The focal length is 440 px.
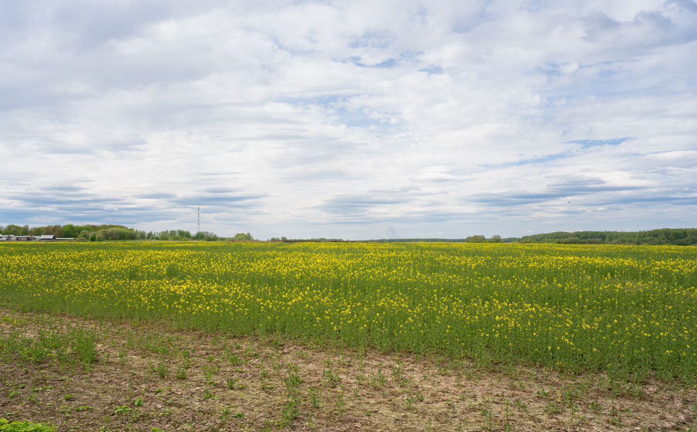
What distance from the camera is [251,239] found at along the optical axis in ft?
254

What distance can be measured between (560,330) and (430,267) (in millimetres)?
11514

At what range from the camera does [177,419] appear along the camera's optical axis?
6988 millimetres

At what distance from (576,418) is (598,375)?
9.52ft

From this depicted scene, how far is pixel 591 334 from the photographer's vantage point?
11.4 metres

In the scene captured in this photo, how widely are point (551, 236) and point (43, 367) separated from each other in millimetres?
78332

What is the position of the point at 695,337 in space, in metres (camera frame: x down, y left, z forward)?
(3.08, -8.80, 11.07)

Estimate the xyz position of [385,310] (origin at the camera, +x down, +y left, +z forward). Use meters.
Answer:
(2.95, -1.16, 13.59)

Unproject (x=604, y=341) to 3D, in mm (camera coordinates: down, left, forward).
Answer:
(3083, -6267, 10688)

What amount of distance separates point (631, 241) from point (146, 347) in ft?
206

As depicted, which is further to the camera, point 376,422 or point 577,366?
point 577,366

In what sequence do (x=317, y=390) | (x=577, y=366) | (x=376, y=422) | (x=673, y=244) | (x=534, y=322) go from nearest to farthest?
(x=376, y=422) < (x=317, y=390) < (x=577, y=366) < (x=534, y=322) < (x=673, y=244)

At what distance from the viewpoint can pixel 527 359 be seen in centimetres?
1045

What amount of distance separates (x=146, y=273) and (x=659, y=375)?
21.6m

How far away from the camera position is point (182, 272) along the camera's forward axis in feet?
74.4

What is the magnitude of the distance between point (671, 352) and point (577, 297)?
19.9 ft

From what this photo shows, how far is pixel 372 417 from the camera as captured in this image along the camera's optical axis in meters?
7.12

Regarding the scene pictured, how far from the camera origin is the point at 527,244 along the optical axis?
4672 cm

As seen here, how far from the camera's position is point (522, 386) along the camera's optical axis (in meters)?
8.80

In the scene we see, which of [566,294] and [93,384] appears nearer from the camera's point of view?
[93,384]

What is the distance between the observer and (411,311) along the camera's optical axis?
13.2 metres

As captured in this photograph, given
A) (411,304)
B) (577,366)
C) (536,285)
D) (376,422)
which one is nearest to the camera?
(376,422)

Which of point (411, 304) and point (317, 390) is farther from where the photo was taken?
point (411, 304)
